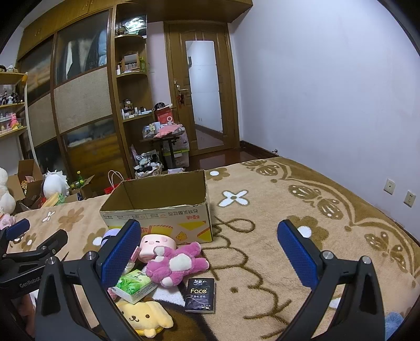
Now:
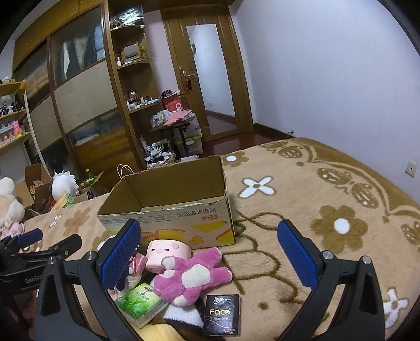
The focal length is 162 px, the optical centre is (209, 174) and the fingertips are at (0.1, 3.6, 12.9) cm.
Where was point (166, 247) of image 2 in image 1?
[157, 239]
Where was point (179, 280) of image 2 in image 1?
[167, 264]
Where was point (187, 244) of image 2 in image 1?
[174, 239]
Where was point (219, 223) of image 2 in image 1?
[200, 222]
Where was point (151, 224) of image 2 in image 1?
[147, 220]
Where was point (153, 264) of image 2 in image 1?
[146, 253]
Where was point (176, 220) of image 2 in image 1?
[166, 218]
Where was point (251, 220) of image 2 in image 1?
[226, 224]
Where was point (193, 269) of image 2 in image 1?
[178, 257]
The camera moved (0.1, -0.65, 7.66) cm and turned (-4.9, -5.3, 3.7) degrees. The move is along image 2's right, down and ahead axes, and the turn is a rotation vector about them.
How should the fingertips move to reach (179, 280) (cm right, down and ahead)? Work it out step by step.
In image 1: (167, 264)
Lens distortion: too large to triangulate
Depth by eye ≈ 18.5 cm
Right of the camera ≈ -4.1 cm
Down from the camera ≈ 14.5 cm
Offset = (right, down, depth) − fingertips = (-4.1, 14.5, 18.5) − (0.1, 3.6, 12.9) = (-4.2, 10.9, 5.6) cm
Is that point where the fingertips would close? no
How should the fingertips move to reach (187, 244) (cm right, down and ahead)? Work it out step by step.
In image 1: (174, 239)
Lens distortion: too large to triangulate
Depth by eye ≈ 27.1 cm
Right of the camera ≈ -4.0 cm
Down from the camera ≈ 12.6 cm
Offset = (right, down, depth) − fingertips = (-4.0, 12.6, 27.1) − (0.1, 3.6, 12.9) = (-4.1, 9.0, 14.2) cm
Is that point where the fingertips would close? no
